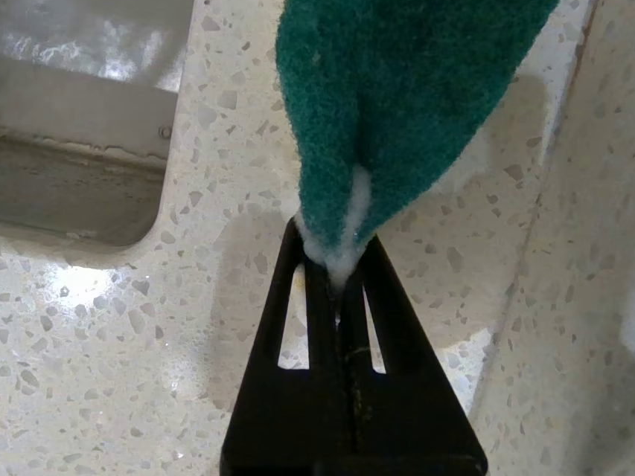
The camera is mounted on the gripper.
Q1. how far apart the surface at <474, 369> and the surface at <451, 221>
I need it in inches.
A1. 1.8 in

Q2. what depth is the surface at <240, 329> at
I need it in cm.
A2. 13.8 cm

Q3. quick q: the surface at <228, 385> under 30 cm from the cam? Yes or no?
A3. Yes

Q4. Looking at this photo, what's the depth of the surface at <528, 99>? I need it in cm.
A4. 13.7 cm

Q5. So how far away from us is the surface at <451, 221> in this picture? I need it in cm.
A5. 14.1 cm

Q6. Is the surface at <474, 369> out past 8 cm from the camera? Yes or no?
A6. Yes

